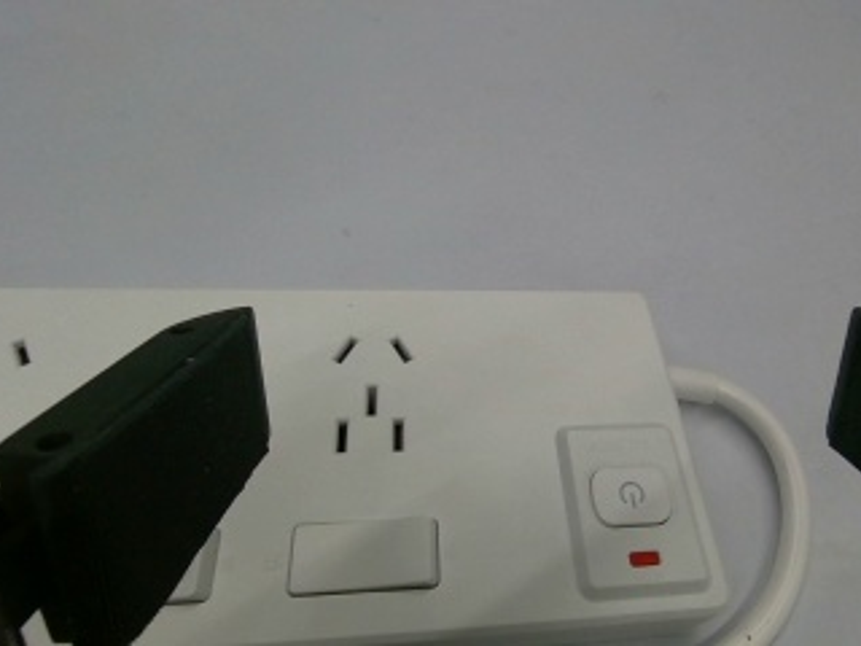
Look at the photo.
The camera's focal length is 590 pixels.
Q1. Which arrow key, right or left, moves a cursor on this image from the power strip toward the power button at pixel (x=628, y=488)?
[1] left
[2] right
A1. [2]

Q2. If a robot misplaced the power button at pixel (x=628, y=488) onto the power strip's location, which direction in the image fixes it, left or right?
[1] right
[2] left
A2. [1]

